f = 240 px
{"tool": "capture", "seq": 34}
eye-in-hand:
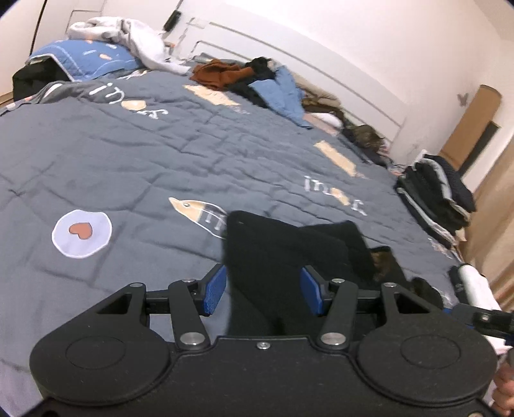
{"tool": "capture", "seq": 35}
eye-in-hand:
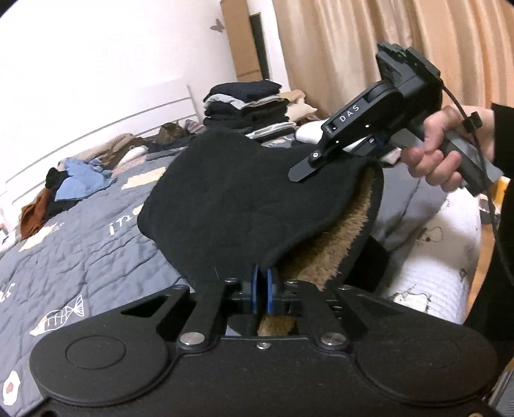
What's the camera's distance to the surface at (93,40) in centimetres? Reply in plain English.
The estimated depth of the surface at (93,40) from the camera is 114.3 cm.

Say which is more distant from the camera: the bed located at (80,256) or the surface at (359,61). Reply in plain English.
Comparing how far the bed located at (80,256) and the surface at (359,61) are from the camera, the farther is the surface at (359,61).

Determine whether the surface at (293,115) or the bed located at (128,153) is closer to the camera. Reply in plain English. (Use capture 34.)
The nearer to the camera, of the surface at (293,115) and the bed located at (128,153), is the bed located at (128,153).

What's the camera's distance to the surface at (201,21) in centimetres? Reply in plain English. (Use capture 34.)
The distance between the lens and the surface at (201,21) is 132.9 cm.

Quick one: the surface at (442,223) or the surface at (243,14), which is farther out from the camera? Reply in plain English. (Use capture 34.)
As for the surface at (243,14) and the surface at (442,223), the farther away is the surface at (243,14).

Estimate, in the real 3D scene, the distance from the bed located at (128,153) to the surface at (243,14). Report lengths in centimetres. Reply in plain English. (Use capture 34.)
Measured in 3D, the distance from the bed located at (128,153) to the surface at (243,14) is 164.8 cm.

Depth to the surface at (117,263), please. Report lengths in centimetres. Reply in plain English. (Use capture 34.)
From where the picture was taken, the surface at (117,263) is about 19.8 cm away.

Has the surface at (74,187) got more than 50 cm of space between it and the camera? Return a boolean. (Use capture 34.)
false

